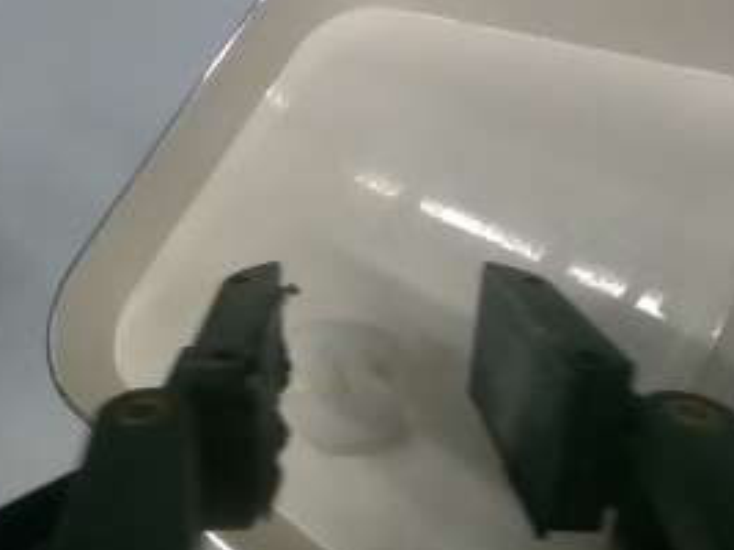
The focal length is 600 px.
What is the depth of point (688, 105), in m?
0.133
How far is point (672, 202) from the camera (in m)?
0.127
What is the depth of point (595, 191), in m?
0.135
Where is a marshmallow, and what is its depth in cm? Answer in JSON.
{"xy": [345, 400], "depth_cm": 13.8}
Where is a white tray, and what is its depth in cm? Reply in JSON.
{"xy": [149, 229], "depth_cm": 17.2}
